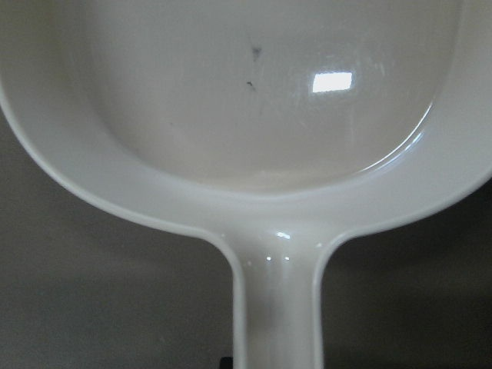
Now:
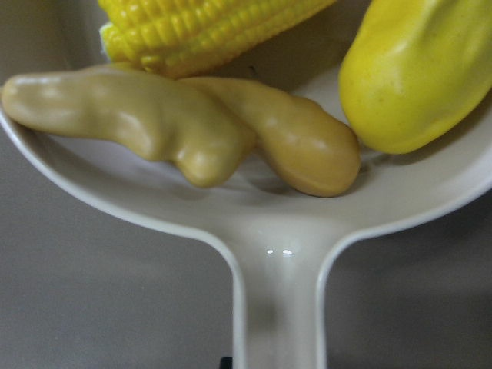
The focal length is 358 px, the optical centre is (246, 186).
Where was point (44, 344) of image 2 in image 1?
[32, 296]
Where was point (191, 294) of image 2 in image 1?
[168, 249]
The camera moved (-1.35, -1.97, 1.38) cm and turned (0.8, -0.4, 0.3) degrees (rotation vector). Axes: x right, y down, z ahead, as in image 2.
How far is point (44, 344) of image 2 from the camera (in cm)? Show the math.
In image 1: (32, 296)
Lens distortion: small
Without the rotation = (32, 296) rotated by (-0.8, 0.4, -0.3) degrees = (35, 302)
Parallax in y = 302 - 344 = -42 px
Pixels from centre = 302 - 186 = 116 px
Depth = (focal length * move down - pixels from centre * move ahead) / parallax = (358 * (-1.97) - 116 * 1.38) / (-42) = (-705.26 - 160.08) / (-42) = -865.34 / (-42) = 20.6 cm
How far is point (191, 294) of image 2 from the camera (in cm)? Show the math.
In image 1: (168, 249)
Lens distortion: small
Without the rotation = (168, 249) rotated by (-0.8, 0.4, -0.3) degrees = (171, 254)
Parallax in y = 254 - 294 = -40 px
Pixels from centre = 254 - 186 = 68 px
Depth = (focal length * move down - pixels from centre * move ahead) / parallax = (358 * (-1.97) - 68 * 1.38) / (-40) = (-705.26 - 93.84) / (-40) = -799.1 / (-40) = 20.0 cm
